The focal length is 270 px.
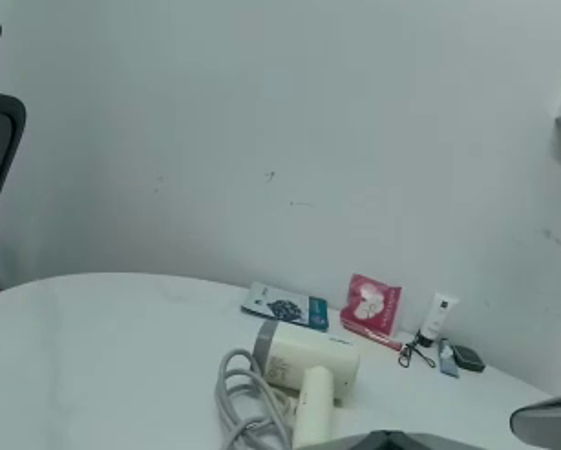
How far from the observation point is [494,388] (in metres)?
0.368

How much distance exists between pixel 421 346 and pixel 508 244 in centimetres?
28.1

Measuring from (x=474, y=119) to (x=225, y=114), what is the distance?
0.481m

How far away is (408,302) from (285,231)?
0.281m

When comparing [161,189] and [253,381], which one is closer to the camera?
[253,381]

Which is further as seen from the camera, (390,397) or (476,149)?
(476,149)

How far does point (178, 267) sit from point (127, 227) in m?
0.165

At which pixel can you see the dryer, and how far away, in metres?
(304,366), 0.281 metres

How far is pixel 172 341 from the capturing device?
0.367 m

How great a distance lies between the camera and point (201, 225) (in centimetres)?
60.3

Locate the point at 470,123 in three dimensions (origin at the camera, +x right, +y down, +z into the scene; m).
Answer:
(0.338, -0.216, 0.448)

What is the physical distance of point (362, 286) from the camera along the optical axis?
0.511 metres

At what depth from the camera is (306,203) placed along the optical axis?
1.777 ft

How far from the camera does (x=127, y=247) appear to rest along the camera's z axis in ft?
2.174

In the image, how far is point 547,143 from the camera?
39.4 cm

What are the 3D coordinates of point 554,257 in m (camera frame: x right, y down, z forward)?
(0.551, 0.032, 0.386)

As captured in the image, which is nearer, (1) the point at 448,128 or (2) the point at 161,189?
(1) the point at 448,128

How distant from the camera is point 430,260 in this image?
1.549 ft
